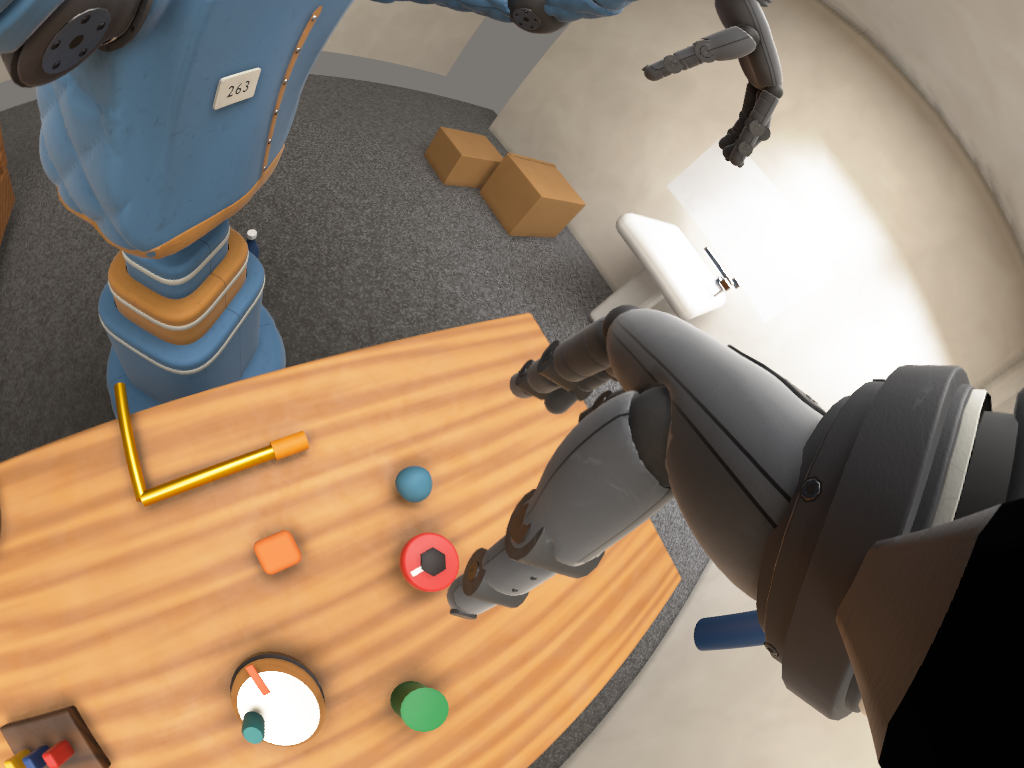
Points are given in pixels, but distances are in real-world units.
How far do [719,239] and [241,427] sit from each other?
8.021 feet

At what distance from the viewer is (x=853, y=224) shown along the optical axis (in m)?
1.408

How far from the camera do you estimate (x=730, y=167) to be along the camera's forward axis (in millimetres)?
1806

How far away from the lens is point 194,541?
27.2 centimetres

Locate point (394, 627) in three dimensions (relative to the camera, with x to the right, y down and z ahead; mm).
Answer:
(-127, 263, 350)

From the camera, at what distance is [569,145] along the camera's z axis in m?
2.488

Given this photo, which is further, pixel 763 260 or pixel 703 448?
pixel 763 260

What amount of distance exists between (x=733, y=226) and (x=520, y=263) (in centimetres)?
131.0

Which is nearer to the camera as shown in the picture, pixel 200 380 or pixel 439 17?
pixel 200 380

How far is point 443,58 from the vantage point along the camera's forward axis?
9.672 ft

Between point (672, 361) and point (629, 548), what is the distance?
600mm

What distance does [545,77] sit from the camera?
7.883ft

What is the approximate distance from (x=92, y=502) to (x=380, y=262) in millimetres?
1495

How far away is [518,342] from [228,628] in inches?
23.29

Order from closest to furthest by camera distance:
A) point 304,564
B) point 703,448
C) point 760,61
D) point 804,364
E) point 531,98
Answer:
point 703,448
point 760,61
point 304,564
point 804,364
point 531,98

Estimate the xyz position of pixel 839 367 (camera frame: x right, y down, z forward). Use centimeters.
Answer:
(188.0, -9.5, 167.5)

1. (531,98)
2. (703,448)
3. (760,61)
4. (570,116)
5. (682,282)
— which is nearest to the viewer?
(703,448)

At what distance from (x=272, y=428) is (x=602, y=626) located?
52.1 centimetres

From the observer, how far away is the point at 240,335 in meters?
0.708

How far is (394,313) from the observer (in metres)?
1.477

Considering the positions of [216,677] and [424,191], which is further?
[424,191]

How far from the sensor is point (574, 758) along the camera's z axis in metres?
0.935

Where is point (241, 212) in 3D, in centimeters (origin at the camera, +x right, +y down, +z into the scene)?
(-113.0, -71.7, 123.9)
